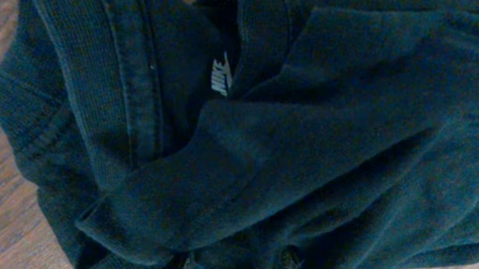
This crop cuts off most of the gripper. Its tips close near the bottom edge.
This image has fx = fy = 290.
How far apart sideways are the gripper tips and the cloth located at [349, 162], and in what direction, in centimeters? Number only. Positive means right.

3.2

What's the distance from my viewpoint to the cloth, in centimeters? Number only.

8.4

